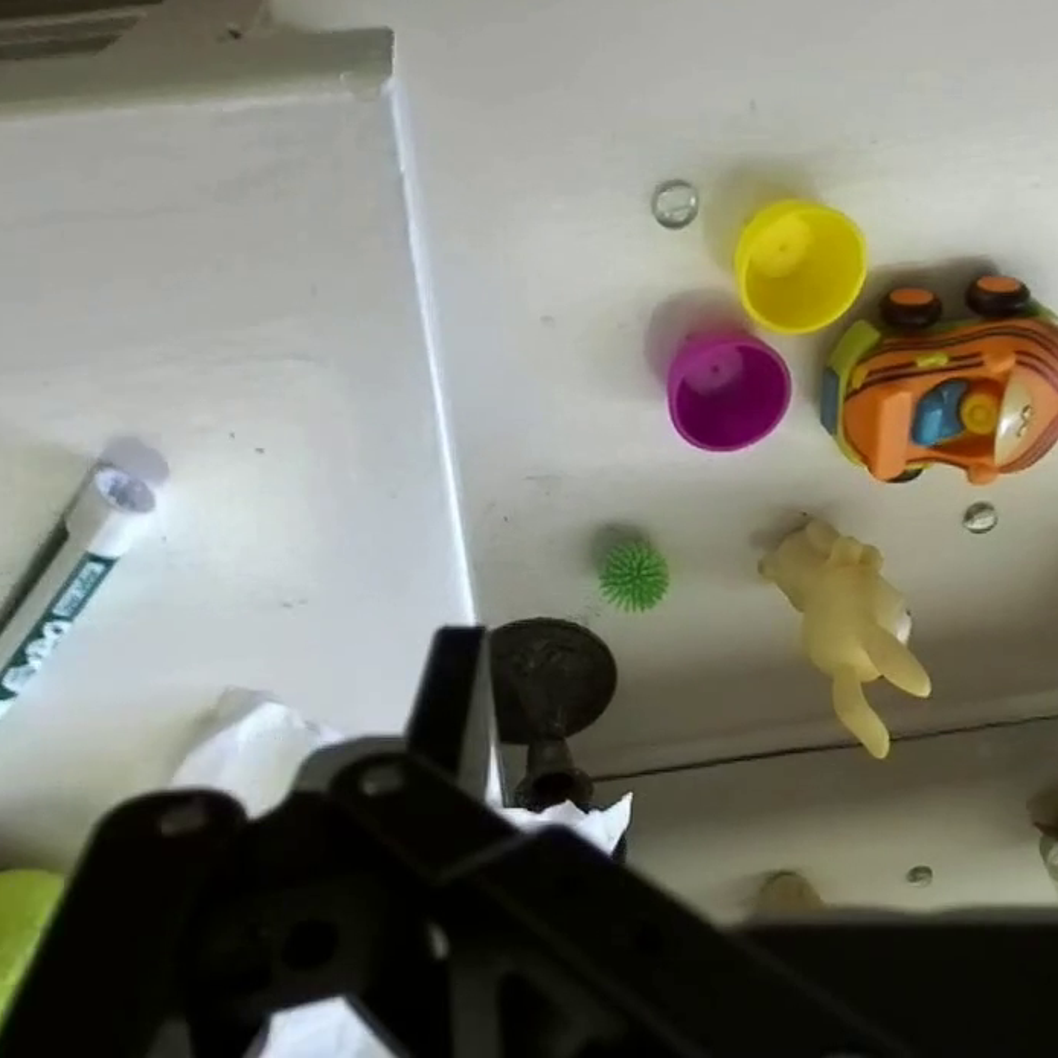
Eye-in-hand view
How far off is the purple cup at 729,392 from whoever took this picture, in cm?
Roughly 54.7 cm from the viewpoint.

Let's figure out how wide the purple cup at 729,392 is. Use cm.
I'd put it at 6.0 cm.

